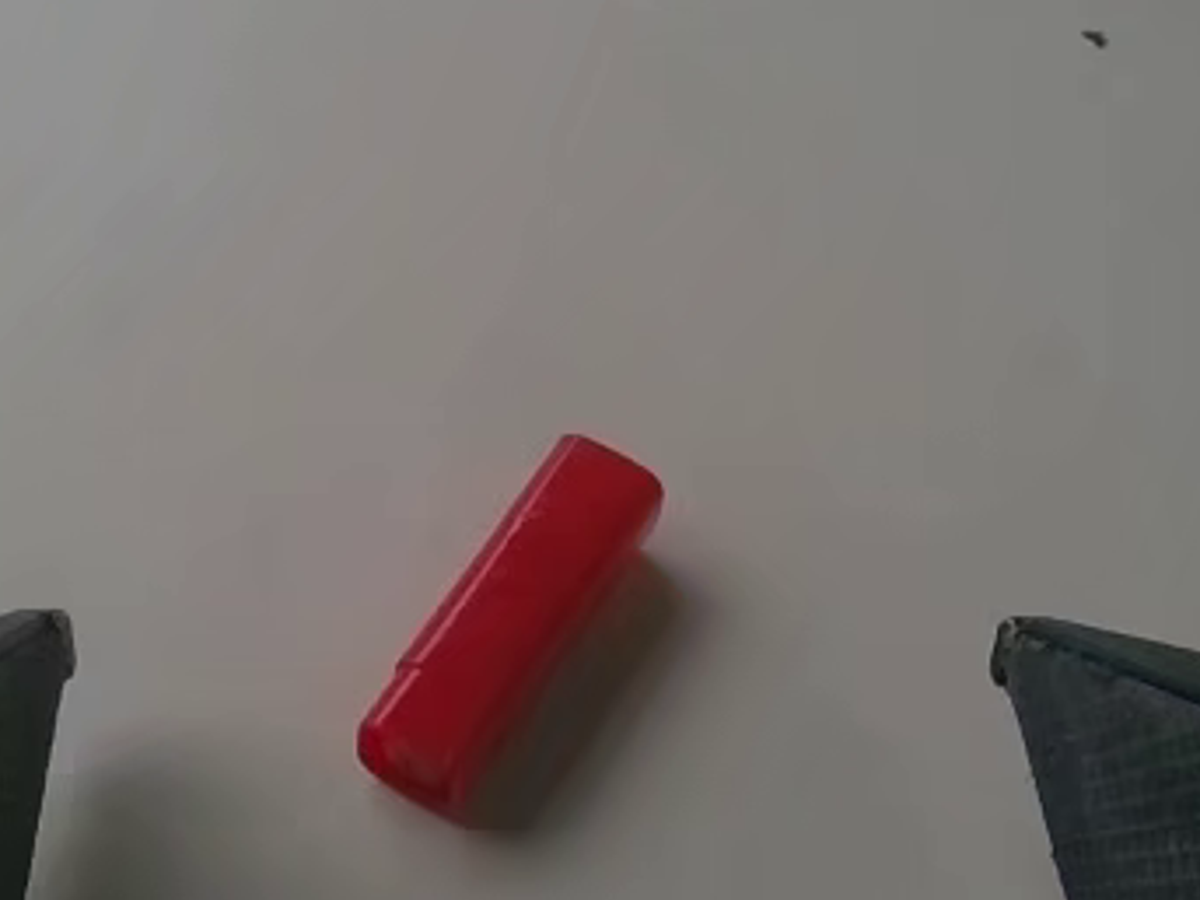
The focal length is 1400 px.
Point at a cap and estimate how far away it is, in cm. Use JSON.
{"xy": [502, 621], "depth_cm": 10.8}
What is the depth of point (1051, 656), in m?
0.093
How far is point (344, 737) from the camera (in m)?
0.113
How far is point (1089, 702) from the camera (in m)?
0.089
